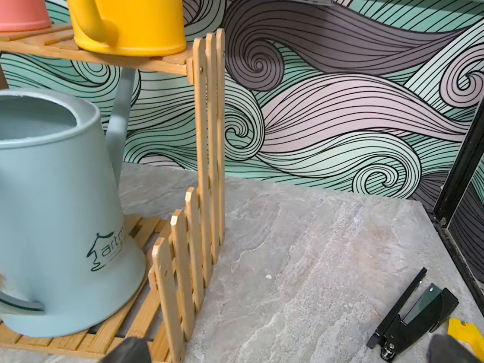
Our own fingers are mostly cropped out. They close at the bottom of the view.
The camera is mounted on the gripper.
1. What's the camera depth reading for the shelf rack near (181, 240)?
around 27.6 centimeters
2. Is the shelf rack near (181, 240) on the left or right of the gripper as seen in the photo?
left
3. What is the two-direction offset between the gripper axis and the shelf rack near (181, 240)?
left 9.8 centimeters / down 8.0 centimeters
